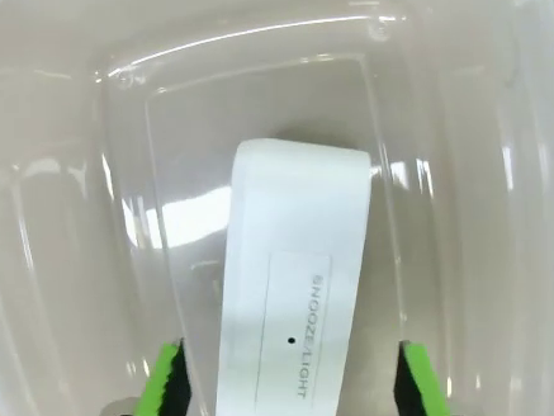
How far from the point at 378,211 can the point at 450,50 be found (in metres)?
0.085

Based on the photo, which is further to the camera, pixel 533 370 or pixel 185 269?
pixel 185 269

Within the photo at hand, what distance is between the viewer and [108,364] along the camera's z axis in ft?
0.821

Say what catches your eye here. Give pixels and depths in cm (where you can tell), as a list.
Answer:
- mid-table wrapped clock (293, 296): 15.5 cm
- bare white clock (294, 321): 15.6 cm
- clear plastic bin (15, 80)

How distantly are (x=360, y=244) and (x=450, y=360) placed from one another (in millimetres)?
122

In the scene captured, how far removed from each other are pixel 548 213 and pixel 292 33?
0.147 m

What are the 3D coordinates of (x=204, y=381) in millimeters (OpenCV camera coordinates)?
(-41, 97, 244)

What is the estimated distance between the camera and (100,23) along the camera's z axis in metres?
0.182

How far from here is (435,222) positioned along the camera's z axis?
21.8 cm

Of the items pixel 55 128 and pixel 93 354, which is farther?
pixel 93 354

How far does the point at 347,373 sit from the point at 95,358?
5.84 inches

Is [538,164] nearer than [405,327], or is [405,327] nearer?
[538,164]

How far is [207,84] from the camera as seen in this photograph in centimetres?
22.3

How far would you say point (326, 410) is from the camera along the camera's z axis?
16.0 centimetres

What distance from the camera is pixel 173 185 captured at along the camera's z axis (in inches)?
9.11

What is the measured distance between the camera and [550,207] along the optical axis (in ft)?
0.391

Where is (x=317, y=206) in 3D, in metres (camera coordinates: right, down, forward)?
(0.013, -0.001, 0.151)

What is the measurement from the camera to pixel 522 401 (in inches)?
5.91
